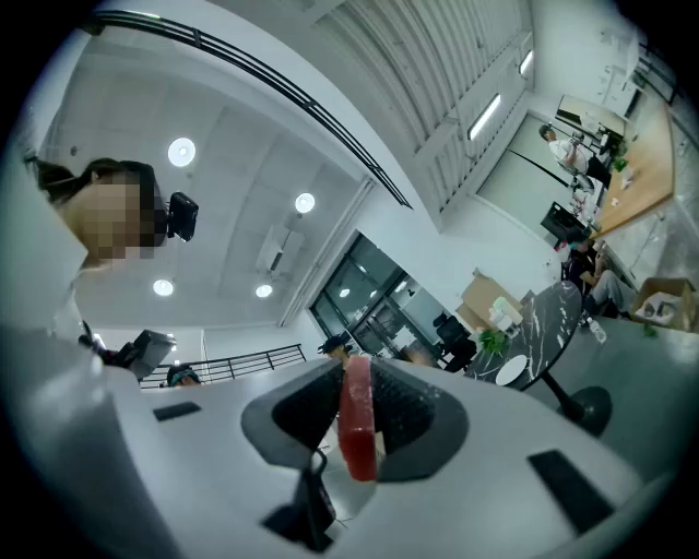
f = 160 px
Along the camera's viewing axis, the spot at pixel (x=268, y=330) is 578.4 cm out.
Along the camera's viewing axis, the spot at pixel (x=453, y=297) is 317.4 cm out.
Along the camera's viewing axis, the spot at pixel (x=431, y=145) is 170.4 cm out.
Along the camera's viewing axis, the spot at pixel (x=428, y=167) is 221.1 cm out.
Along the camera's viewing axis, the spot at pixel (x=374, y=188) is 454.7 cm out.
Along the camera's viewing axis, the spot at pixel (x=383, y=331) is 438.5 cm out.
